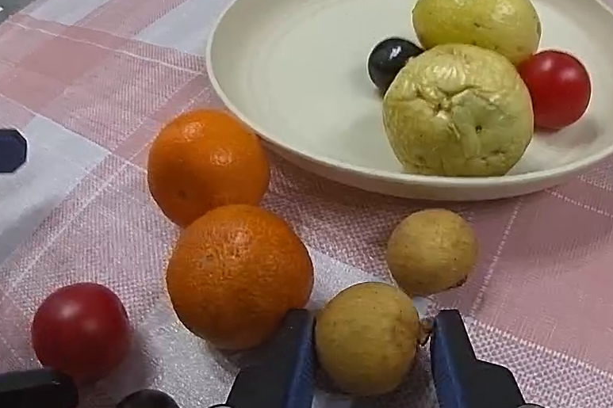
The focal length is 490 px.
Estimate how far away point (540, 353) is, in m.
0.129
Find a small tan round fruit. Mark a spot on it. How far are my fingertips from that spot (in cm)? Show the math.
Where the fingertips would meet: pixel (376, 340), depth ~ 12.9 cm
Small tan round fruit: pixel (366, 338), depth ~ 10.5 cm
Ahead = object depth - fingertip depth = 10.5 - 12.9 = -2.4 cm
Right of the fingertips ~ -0.2 cm
Down from the fingertips ~ -0.7 cm
Distance = sqrt(ahead**2 + right**2 + down**2) = sqrt((-2.4)**2 + (-0.2)**2 + (-0.7)**2) = 2.5 cm
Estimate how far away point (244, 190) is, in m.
0.138
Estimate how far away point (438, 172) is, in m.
0.142
